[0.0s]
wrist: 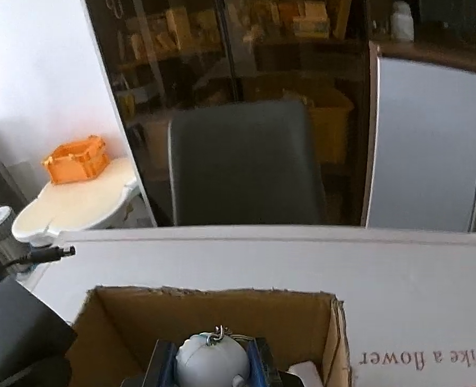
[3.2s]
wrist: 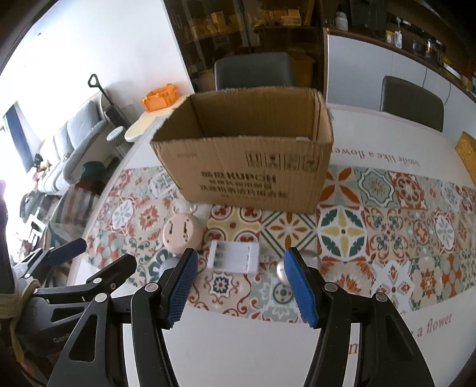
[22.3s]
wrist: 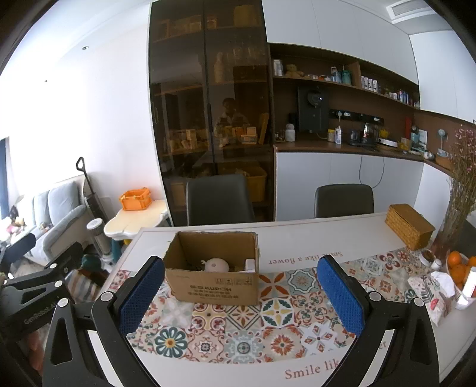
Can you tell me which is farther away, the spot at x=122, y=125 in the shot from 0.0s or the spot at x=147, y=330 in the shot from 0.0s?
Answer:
The spot at x=122, y=125 in the shot from 0.0s.
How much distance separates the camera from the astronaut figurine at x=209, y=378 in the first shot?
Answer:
90 millimetres.
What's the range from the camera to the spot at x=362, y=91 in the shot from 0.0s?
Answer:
990 millimetres.
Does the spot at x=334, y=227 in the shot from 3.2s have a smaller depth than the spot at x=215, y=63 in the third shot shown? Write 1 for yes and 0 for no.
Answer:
1
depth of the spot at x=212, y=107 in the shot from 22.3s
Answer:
1119 millimetres.
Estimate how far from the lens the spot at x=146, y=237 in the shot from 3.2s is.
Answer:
321 millimetres.
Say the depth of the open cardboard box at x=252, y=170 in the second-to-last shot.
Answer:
221 millimetres.
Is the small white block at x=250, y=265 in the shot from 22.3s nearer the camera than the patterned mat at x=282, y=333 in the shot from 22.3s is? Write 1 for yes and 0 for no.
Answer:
0
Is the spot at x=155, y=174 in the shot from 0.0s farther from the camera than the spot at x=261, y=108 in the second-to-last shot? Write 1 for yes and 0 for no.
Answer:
1
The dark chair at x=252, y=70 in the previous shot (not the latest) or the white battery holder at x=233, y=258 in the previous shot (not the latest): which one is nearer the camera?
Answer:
The white battery holder.
